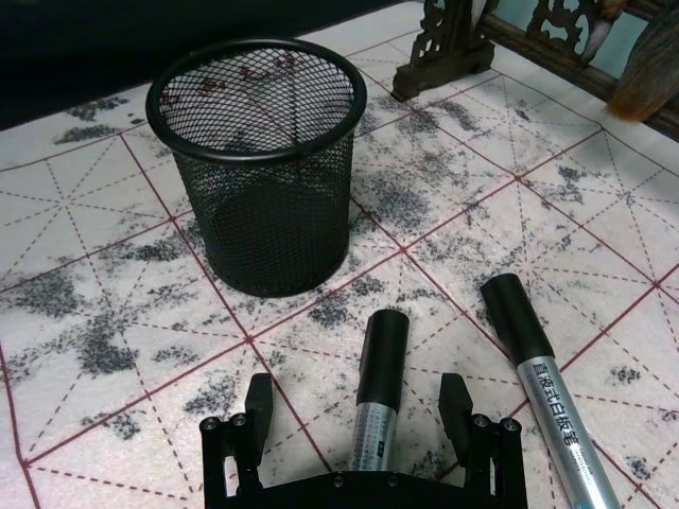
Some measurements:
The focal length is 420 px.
How wide is the pen holder at (257,169) where the fingers would close on it (centimeters)? Roughly is fine. 8 centimetres
I need the length of the pen holder at (257,169). (Unit: centimeters) Roughly is fine. 13 centimetres
